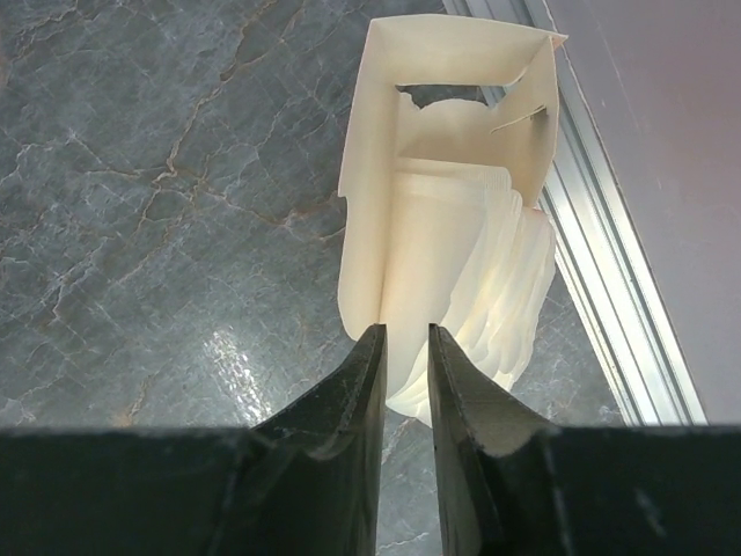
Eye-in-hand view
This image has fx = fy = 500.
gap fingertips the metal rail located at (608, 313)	176 mm.
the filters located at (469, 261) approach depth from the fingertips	43 mm.
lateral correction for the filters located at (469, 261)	Right: 23 mm.
